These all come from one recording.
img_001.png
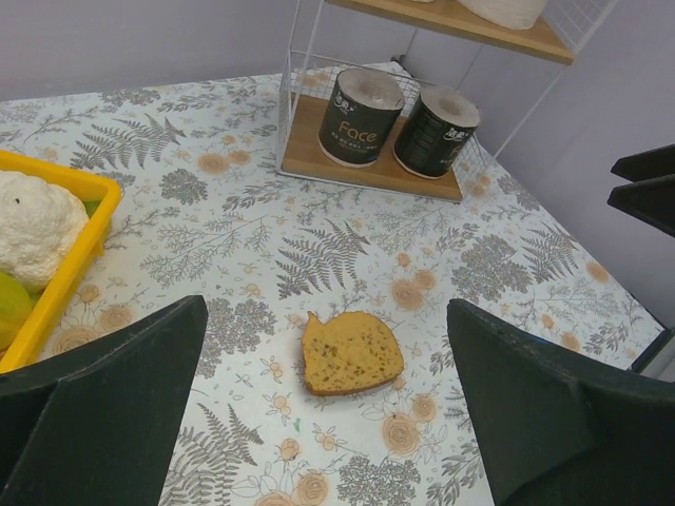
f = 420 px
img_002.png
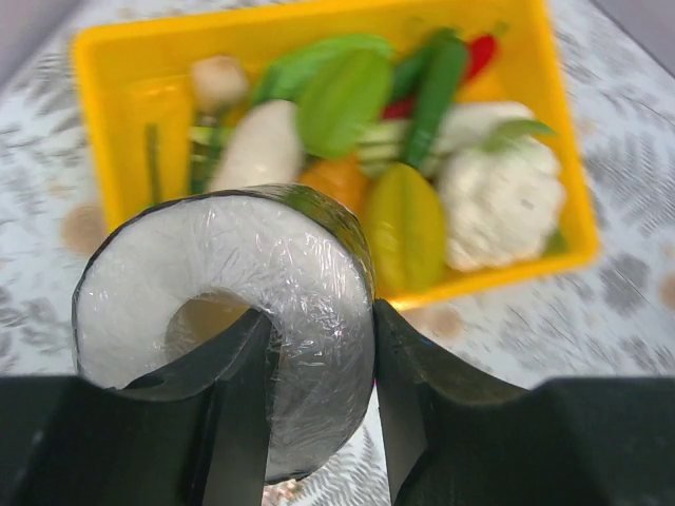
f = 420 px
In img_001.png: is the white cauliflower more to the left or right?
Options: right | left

left

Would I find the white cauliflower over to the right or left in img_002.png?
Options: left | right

right

